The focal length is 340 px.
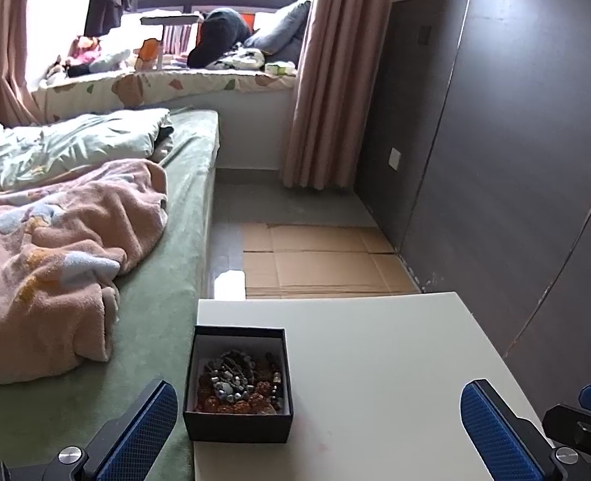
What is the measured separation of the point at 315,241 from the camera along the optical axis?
5.002ft

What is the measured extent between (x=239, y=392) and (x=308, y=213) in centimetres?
144.1

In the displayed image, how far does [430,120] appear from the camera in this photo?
123.2cm

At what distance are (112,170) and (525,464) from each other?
2.770 ft

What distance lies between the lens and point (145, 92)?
156.9 cm

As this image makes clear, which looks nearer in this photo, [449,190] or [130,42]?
[449,190]

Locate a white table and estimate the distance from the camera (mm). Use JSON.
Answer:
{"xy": [386, 396], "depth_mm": 375}

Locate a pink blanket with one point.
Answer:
(10, 263)

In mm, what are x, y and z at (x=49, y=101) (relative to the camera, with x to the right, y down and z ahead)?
(-1388, -834, 1437)

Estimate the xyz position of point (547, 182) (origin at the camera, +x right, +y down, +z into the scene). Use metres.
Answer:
(0.634, -0.171, 0.690)

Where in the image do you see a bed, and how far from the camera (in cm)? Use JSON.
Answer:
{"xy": [37, 252], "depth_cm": 37.0}

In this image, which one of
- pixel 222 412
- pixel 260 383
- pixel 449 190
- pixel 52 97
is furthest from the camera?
pixel 52 97

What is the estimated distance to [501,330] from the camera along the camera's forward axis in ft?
2.726

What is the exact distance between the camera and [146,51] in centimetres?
154.6

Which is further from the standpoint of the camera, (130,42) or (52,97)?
(130,42)

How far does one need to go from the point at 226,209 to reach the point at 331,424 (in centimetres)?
144.8

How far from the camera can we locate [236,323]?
0.454 metres

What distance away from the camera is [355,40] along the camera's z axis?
4.980 ft

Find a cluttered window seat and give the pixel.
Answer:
(181,75)

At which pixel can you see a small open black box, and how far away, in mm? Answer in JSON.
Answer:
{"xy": [238, 384], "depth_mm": 338}

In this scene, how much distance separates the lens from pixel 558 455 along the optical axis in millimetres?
53

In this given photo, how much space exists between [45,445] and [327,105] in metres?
1.729
